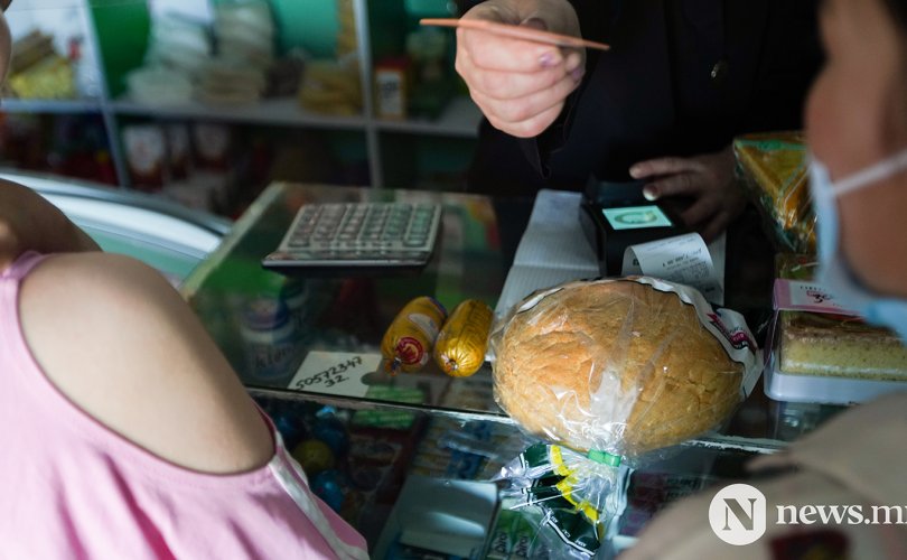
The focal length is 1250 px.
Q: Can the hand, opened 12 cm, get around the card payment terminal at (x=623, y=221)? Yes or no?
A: Yes
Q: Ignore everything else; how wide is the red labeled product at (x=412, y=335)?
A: 4.0 cm
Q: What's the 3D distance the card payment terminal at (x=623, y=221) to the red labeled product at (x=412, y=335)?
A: 22.4 cm
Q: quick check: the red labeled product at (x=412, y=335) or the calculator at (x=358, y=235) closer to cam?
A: The red labeled product
